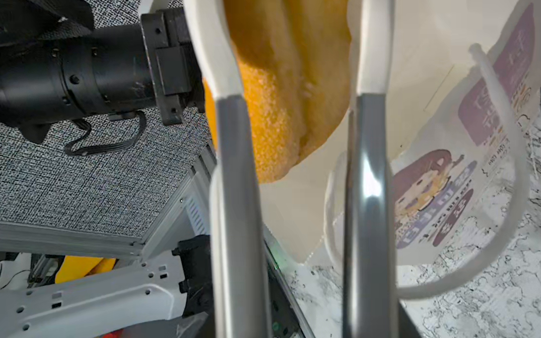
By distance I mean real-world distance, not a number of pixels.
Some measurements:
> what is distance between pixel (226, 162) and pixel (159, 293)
approximately 41.6 centimetres
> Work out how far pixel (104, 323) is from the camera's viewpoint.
approximately 43.1 centimetres
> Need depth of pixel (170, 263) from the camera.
approximately 46.7 centimetres
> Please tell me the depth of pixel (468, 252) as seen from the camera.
approximately 37.2 centimetres
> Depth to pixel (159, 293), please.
approximately 44.4 centimetres
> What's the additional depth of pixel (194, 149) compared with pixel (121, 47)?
approximately 55.7 centimetres
